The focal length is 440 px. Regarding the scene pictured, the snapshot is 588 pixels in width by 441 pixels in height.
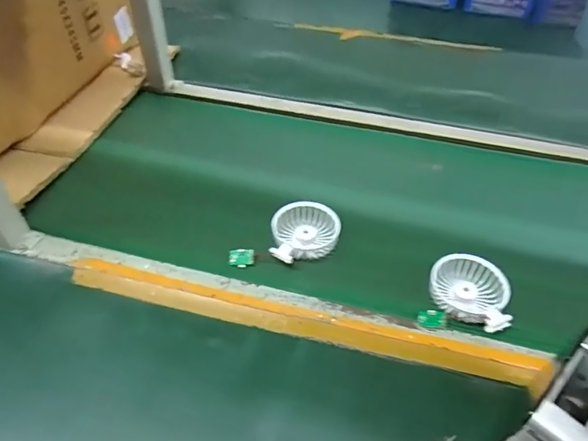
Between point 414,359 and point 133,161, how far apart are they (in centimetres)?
60.2

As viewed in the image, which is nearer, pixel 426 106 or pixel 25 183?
pixel 25 183

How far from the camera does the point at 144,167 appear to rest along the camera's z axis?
83.2 centimetres

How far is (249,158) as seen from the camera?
3.119 feet

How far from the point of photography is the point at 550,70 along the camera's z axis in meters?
0.987

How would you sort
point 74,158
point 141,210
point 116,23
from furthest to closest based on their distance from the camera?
1. point 116,23
2. point 141,210
3. point 74,158

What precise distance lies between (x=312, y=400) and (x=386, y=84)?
890mm

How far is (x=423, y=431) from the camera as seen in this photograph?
1.420ft

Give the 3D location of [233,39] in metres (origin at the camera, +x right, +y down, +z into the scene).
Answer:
(-0.147, -0.436, 1.083)

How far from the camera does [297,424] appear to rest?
0.447m

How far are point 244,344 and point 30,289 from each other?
0.283m

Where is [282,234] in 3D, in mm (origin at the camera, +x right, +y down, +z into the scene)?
(-17, 21, 619)

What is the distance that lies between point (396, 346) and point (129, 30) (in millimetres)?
845

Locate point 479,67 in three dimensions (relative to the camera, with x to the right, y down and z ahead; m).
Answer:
(0.442, -0.363, 1.056)

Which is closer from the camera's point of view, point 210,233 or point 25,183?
point 25,183

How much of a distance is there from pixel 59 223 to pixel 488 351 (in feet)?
2.102

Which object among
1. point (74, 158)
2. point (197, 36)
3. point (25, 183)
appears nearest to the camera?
point (25, 183)

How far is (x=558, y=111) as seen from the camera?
1.000 m

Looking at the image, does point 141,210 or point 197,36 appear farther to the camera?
point 197,36

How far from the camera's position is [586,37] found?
228.4 centimetres

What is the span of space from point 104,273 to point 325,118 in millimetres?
523

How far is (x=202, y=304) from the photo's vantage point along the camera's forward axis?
0.539 meters

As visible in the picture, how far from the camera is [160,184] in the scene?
848 mm
